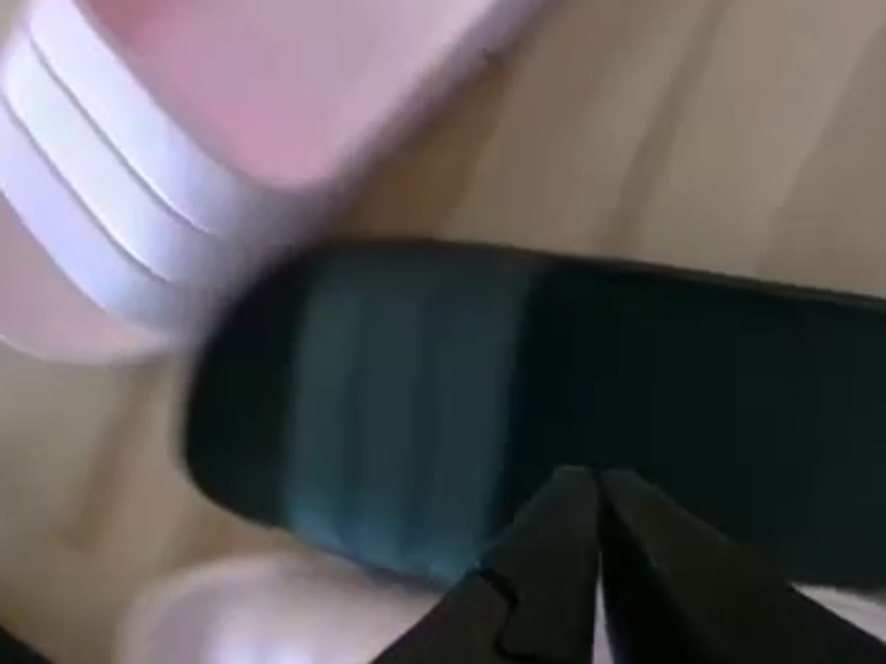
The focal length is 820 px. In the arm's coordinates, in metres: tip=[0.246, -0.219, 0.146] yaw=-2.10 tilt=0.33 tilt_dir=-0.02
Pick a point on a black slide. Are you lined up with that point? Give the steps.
Black slide: at (617, 413)
Going straight down, the gripper lands at: (628, 404)
Error right in the picture ~ -0.003 m
Error up in the picture ~ -0.002 m
Picture right, in the arm's axes = (cos(yaw), sin(yaw)) = (cos(-2.10), sin(-2.10)) = (-0.505, -0.863)
Picture up, in the arm's axes = (-sin(yaw), cos(yaw)) = (0.863, -0.505)
Move = error right * picture right + error up * picture up = -0.003 * (-0.505, -0.863) + (-0.002) * (0.863, -0.505) = (0.000, 0.004) m
New position = tip + move = (0.246, -0.219) + (0.000, 0.004) = (0.246, -0.215) m
Length of the move = sqrt(0.000**2 + 0.004**2) = 0.004 m
Lined up (within 0.02 m)? 0.004 < 0.02, so yes
